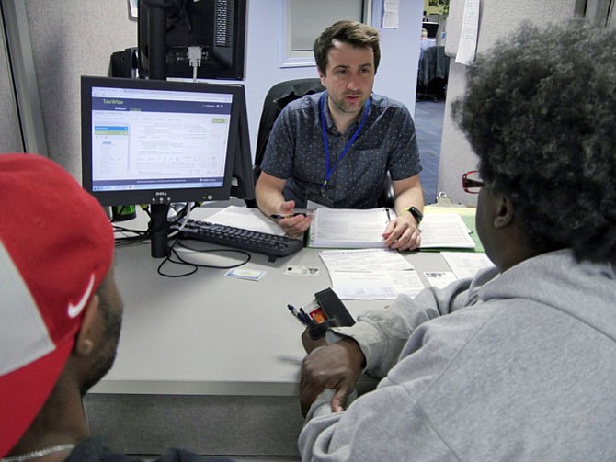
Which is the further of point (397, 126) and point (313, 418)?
point (397, 126)

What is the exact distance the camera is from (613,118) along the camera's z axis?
1.89ft

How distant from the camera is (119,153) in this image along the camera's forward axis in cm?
129

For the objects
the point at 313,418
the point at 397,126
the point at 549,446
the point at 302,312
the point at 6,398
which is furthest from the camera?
the point at 397,126

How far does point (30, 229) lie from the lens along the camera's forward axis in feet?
1.47

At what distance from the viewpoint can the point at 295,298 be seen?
1.20 metres

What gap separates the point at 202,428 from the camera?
1077 mm

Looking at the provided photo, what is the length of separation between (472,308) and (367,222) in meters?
0.96

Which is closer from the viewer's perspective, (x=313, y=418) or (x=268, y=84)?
(x=313, y=418)

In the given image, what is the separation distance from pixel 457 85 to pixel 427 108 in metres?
5.97

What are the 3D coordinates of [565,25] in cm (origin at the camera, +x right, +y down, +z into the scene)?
(32, -26, 68)

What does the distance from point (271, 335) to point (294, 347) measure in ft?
0.19

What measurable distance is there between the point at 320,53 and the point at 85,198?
163 cm

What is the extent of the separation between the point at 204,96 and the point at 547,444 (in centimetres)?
107

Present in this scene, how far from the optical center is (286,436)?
3.54ft

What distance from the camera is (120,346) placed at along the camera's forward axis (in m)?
1.00

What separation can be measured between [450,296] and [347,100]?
1.03 meters

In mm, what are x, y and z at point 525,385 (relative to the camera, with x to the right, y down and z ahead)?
(228, 162, 570)

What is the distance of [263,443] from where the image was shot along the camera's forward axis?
1088 millimetres

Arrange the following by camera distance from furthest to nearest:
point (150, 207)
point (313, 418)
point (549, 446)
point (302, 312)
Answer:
point (150, 207) > point (302, 312) > point (313, 418) > point (549, 446)

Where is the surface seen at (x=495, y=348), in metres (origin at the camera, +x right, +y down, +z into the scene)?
(0.20, 0.13, 0.59)

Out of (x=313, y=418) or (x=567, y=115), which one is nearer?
(x=567, y=115)

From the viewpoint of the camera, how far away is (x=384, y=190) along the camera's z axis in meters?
2.07
